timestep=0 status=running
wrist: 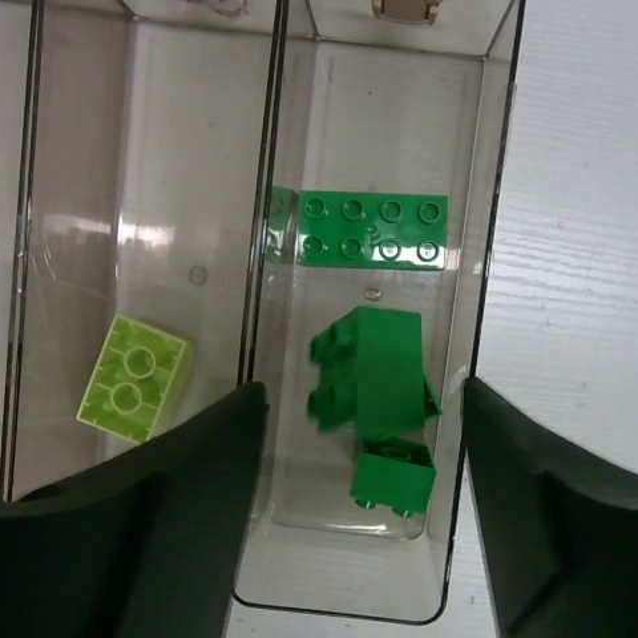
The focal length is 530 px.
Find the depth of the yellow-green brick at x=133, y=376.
21.4 cm
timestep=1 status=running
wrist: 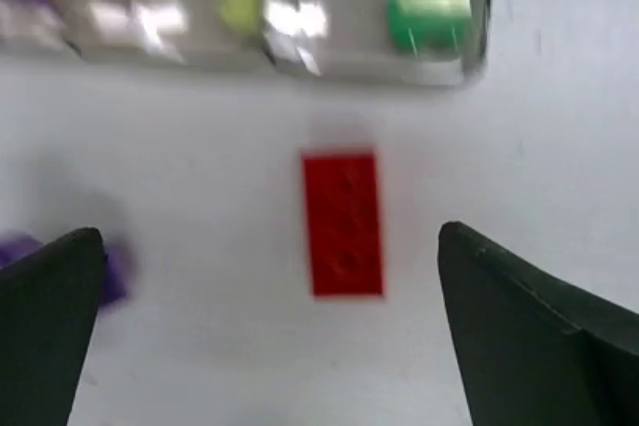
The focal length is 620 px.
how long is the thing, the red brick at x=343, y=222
6.2 cm
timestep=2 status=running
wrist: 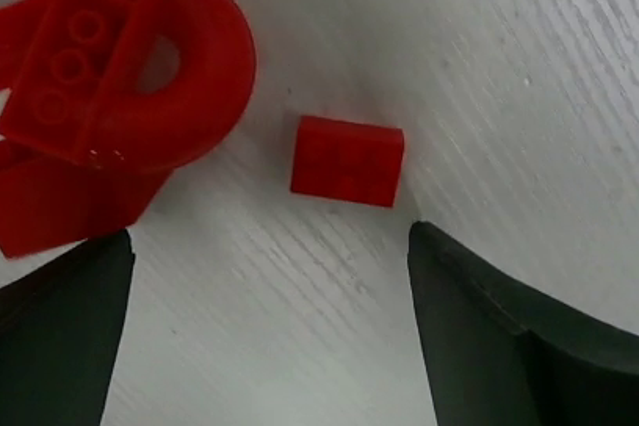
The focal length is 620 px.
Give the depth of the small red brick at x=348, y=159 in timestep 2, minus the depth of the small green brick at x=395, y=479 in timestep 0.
-7.3 cm
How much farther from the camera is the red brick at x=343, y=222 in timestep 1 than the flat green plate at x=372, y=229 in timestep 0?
4.4 cm
